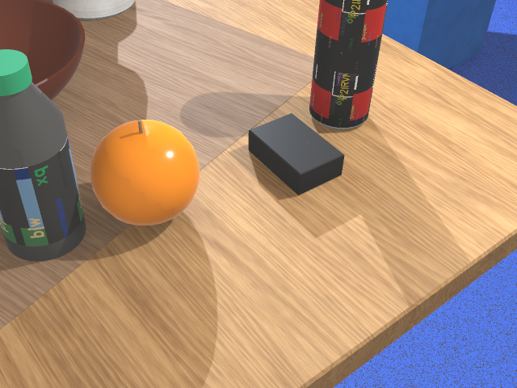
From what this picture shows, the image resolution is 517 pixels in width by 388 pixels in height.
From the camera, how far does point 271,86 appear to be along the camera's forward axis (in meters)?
0.618

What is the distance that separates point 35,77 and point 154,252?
253mm

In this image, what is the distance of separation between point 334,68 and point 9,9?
32.4 centimetres

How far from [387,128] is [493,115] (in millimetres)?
103

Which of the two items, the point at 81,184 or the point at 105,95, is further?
the point at 105,95

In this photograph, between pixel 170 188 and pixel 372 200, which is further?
pixel 372 200

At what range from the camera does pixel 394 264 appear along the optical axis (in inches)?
17.92

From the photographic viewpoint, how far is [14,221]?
1.388 feet

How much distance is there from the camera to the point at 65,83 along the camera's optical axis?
550 millimetres

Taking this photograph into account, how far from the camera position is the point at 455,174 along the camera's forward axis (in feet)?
1.740

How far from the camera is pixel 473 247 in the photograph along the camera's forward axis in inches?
18.48

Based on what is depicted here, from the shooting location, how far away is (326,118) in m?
0.562

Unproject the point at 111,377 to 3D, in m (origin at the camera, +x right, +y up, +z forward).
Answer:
(-0.086, -0.108, 0.383)

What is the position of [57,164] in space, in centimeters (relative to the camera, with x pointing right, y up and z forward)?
(-12.6, 1.8, 40.8)

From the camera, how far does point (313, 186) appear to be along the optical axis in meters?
0.510

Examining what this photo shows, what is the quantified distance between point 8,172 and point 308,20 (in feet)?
1.395

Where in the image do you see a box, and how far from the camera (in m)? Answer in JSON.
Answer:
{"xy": [296, 153], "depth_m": 0.509}

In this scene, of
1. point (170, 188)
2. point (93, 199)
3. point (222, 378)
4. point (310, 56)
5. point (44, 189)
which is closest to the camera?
point (222, 378)
